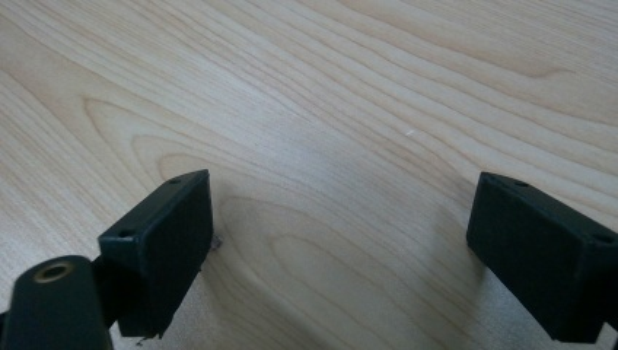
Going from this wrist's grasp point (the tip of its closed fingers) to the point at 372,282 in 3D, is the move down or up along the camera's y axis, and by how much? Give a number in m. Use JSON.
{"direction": "down", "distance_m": 0.026}

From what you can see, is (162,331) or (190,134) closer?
(162,331)

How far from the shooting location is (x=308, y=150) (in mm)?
117

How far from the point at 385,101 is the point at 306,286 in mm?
77

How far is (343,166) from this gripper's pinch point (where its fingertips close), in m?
0.010

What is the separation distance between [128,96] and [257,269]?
0.293 feet

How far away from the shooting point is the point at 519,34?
143 millimetres

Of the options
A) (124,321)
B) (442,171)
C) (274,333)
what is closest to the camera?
(124,321)

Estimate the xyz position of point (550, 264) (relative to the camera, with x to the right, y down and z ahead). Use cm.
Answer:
(4.9, 1.8, 6.4)

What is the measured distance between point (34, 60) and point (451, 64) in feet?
0.597

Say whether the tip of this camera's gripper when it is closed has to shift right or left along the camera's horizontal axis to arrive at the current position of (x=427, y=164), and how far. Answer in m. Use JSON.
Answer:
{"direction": "right", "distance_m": 0.034}

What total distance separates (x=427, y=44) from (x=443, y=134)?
48 mm

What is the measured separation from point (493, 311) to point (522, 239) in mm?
34

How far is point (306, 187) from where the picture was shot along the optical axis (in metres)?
0.110

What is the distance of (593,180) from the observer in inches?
4.35

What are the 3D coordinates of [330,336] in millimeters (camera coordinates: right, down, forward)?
(6, 46, 90)

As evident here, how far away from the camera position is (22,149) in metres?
0.118

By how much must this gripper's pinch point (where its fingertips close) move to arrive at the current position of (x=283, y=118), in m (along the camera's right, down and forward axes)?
(-0.019, -0.028, 0.011)

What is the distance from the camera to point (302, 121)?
123 mm

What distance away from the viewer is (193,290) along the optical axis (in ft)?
0.315

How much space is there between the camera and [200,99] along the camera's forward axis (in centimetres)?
12.8

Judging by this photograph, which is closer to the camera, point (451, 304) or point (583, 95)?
point (451, 304)

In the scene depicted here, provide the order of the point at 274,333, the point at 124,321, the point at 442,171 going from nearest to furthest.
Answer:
the point at 124,321
the point at 274,333
the point at 442,171

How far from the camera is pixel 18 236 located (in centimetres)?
10.3

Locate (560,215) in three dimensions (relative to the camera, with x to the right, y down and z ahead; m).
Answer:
(0.052, 0.008, 0.065)

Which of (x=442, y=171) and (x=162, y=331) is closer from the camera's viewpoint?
(x=162, y=331)
